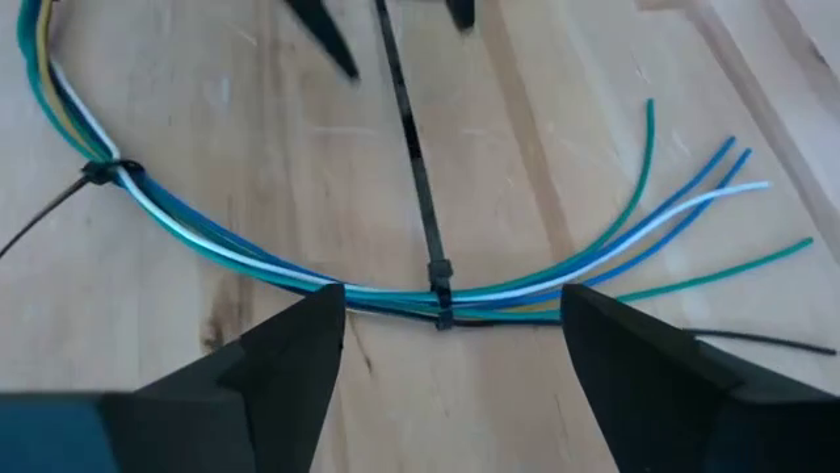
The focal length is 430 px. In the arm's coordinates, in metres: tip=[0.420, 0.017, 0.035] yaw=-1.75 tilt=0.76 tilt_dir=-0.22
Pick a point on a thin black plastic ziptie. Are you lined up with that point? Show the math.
Thin black plastic ziptie: at (419, 171)
Spot straight below the gripper: (442, 336)
Offset right in the picture ≈ -0.008 m
Offset up in the picture ≈ 0.067 m
Picture right, in the arm's axes = (cos(yaw), sin(yaw)) = (cos(-1.75), sin(-1.75)) = (-0.178, -0.984)
Picture up, in the arm's axes = (-sin(yaw), cos(yaw)) = (0.984, -0.178)
Move = offset right · picture right + offset up · picture up = -0.008 · (-0.178, -0.984) + 0.067 · (0.984, -0.178) = (0.067, -0.004) m
Goal = tip + move = (0.420, 0.017) + (0.067, -0.004) = (0.487, 0.013) m
Length of the move = √(0.067² + (-0.004)²) = 0.067 m
Lined up (within 0.02 m)? 0.067 ≥ 0.02, so no
